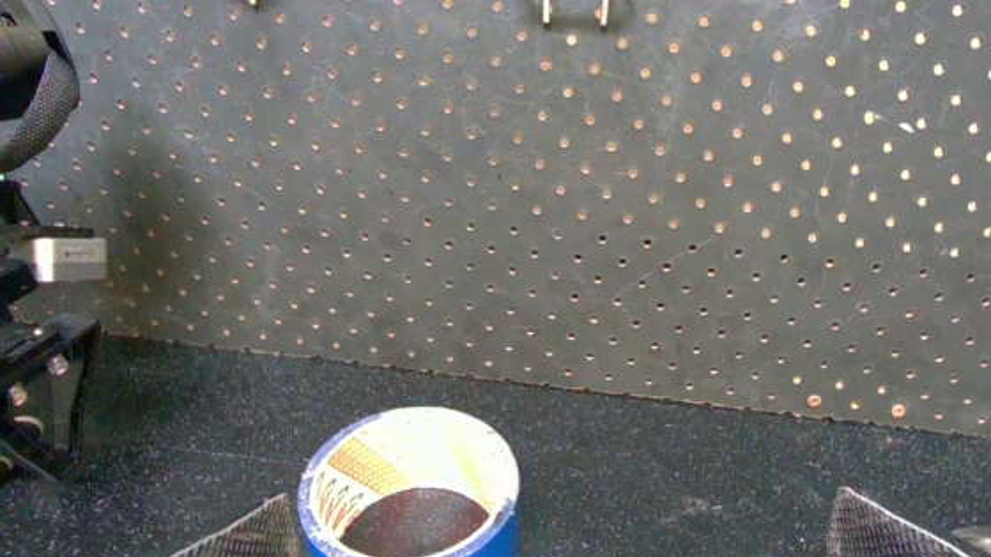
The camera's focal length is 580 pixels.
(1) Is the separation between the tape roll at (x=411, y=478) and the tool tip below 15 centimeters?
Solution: No
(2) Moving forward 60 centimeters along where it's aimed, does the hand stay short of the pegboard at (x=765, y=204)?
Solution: No
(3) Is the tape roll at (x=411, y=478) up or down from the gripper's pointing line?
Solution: Down
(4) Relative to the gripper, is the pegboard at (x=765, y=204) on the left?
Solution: No
